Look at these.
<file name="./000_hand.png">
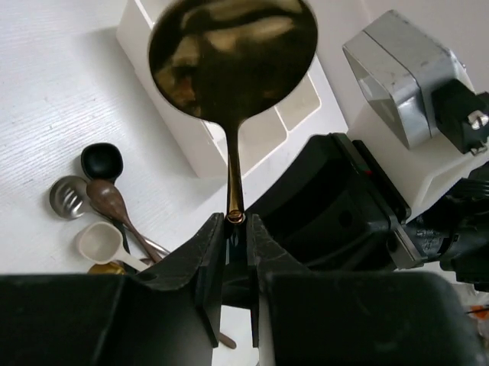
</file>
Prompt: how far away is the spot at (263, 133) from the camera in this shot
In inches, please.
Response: 19.8

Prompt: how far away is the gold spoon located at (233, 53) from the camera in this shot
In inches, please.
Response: 5.2

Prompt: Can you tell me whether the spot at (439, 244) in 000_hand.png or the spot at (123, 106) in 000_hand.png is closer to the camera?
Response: spot at (439, 244) in 000_hand.png

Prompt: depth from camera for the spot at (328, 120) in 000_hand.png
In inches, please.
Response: 30.0

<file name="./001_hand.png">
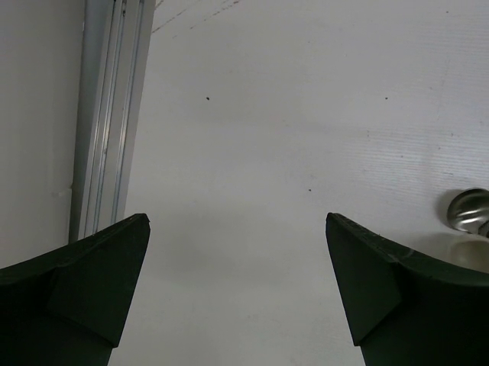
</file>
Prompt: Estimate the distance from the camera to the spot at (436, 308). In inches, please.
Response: 2.5

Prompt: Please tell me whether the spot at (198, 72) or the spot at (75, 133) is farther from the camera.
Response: spot at (75, 133)

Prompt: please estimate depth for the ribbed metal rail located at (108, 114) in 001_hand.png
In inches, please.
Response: 17.8

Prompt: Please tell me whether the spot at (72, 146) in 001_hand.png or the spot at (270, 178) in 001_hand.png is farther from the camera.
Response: spot at (72, 146) in 001_hand.png

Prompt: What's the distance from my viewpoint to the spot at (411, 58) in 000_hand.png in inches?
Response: 4.2

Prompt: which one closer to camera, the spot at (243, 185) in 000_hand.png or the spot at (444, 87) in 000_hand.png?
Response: spot at (444, 87) in 000_hand.png

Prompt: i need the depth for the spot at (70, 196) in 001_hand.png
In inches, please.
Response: 19.8

